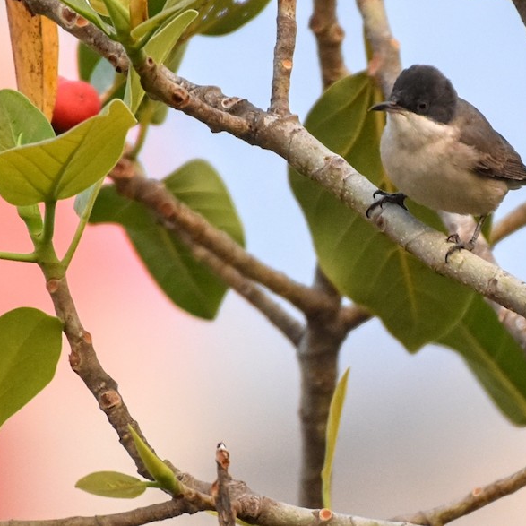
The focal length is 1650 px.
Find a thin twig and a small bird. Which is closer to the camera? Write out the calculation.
Thin twig: pixel (211, 237), depth ≈ 74.8 cm
Small bird: pixel (446, 150), depth ≈ 82.5 cm
Comparison: 74.8 < 82.5
Closer: thin twig
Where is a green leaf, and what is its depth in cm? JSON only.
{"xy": [359, 240], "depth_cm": 74.4}
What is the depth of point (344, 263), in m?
0.742
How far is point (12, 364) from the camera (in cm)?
56.4
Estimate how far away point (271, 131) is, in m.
0.580
